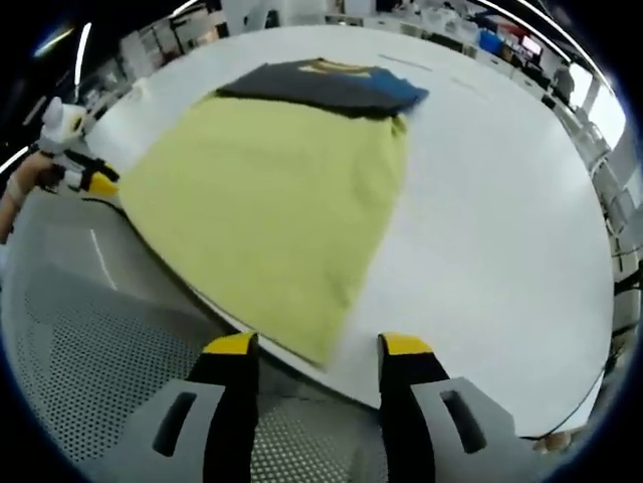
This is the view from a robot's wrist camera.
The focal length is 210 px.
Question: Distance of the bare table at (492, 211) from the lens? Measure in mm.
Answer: 152 mm

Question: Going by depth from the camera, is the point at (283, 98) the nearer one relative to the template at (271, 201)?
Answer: no

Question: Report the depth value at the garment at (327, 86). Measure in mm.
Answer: 254 mm

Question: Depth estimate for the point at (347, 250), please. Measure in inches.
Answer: 5.7 in

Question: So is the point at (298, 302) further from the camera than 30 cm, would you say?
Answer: no

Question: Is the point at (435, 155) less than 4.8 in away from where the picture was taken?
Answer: no

